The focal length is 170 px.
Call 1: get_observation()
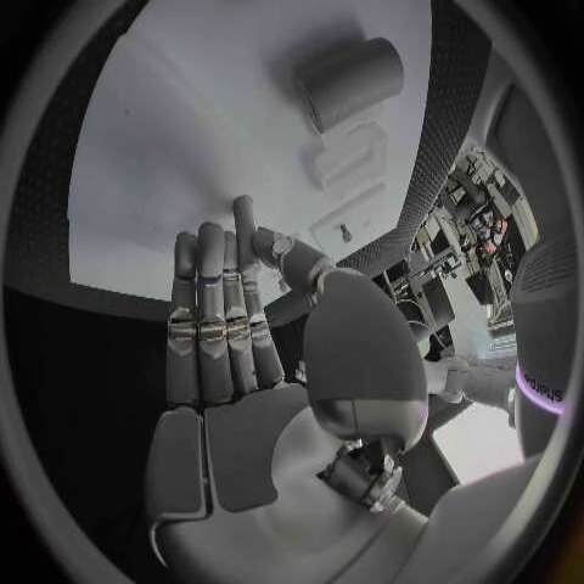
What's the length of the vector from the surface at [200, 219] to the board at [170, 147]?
Somewhere around 0.06 m.
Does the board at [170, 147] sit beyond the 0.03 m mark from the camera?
Yep.
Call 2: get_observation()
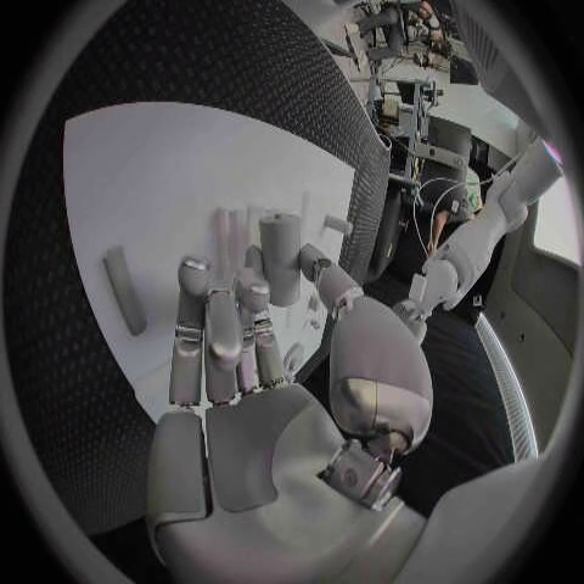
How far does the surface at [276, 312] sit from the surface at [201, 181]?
Somewhere around 0.17 m.
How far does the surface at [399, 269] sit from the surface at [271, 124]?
Straight line: 2.65 m.
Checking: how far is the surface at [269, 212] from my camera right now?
0.16 m from the camera.
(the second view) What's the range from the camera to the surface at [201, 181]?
Roughly 0.10 m from the viewpoint.
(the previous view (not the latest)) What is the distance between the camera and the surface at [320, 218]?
Depth: 0.20 m.
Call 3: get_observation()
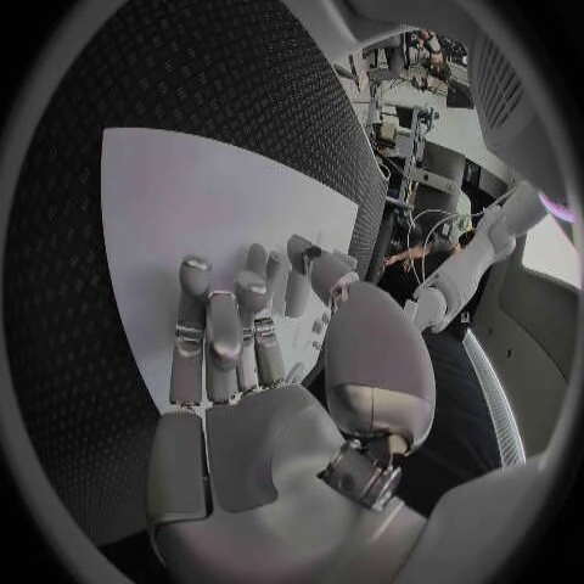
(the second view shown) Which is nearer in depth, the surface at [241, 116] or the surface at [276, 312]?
The closer one is the surface at [241, 116].
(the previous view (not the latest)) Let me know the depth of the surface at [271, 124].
The surface at [271, 124] sits about 0.13 m away.
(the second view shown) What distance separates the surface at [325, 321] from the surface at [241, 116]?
Best guess: 0.40 m.
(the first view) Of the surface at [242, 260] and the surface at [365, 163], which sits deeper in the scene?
The surface at [365, 163] is further away.
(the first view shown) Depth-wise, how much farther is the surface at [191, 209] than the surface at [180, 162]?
My estimate is 0.03 m.
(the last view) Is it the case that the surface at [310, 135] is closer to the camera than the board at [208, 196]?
Nope.
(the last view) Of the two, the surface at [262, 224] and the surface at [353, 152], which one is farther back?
The surface at [353, 152] is the more distant one.
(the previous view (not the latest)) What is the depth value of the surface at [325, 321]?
Its depth is about 0.43 m.
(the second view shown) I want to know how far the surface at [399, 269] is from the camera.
The surface at [399, 269] sits about 2.14 m away.
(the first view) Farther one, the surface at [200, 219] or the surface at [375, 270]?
The more distant is the surface at [375, 270].
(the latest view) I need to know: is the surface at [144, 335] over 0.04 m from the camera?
Yep.
